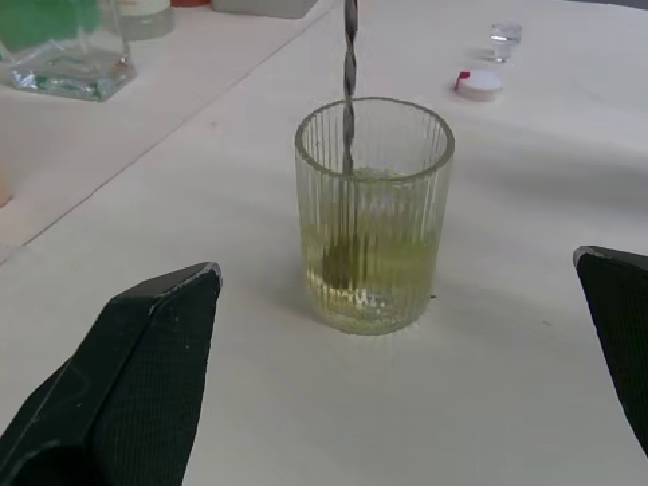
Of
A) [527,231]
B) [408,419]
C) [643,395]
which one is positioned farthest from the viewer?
[527,231]

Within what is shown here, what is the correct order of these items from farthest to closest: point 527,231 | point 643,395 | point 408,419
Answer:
point 527,231 > point 408,419 > point 643,395

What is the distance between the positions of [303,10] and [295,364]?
1.460ft

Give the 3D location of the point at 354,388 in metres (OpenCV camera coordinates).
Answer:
(0.014, 0.064, 0.237)

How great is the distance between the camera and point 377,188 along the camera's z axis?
20.5cm

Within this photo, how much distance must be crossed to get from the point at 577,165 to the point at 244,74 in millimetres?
290

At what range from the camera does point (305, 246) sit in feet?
0.831

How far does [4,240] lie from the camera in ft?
1.045

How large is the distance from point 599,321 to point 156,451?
75 mm

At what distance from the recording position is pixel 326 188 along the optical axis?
21.7 cm

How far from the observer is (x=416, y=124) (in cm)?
24.1

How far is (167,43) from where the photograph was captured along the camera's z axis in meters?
0.526

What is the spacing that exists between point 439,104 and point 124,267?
273 millimetres

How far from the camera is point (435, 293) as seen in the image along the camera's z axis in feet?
0.909

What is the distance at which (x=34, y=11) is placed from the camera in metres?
0.403

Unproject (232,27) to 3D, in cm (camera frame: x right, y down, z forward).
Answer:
(-9.6, -22.7, 55.7)

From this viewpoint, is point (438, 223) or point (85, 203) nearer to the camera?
point (438, 223)

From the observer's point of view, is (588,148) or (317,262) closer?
(317,262)

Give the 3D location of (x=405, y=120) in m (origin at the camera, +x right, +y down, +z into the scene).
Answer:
(0.038, -0.057, 0.244)

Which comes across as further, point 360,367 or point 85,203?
point 85,203

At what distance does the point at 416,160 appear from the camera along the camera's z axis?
0.247 metres

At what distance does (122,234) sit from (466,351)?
0.677 ft

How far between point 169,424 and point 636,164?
0.383 m
